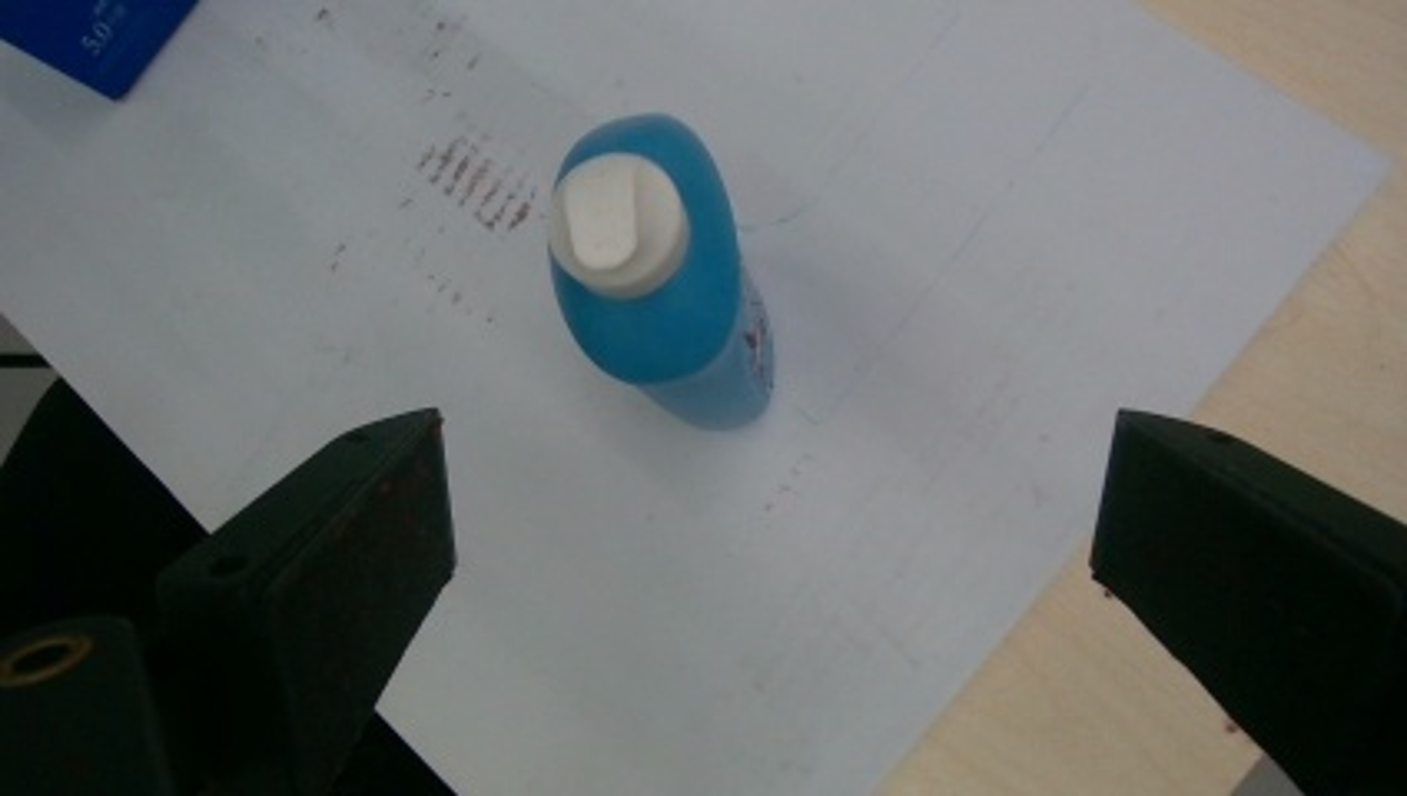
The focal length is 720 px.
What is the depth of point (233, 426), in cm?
39.4
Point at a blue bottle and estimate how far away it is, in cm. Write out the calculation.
Position in the image: (658, 293)
Edge pixels: (565, 310), (738, 253)
Apparent size = sqrt((738 - 565)**2 + (310 - 253)**2) = 182 px
Physical size ~ 4.9 cm
Depth = focal length * physical size / apparent size = 720 * 4.9 / 182 = 19.4 cm
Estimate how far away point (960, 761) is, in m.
0.319
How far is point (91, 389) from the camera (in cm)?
41.1
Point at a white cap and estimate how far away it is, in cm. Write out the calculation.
Position in the image: (618, 237)
Edge pixels: (602, 294), (636, 155)
Apparent size = sqrt((636 - 602)**2 + (294 - 155)**2) = 143 px
Physical size ~ 3.4 cm
Depth = focal length * physical size / apparent size = 720 * 3.4 / 143 = 17.1 cm
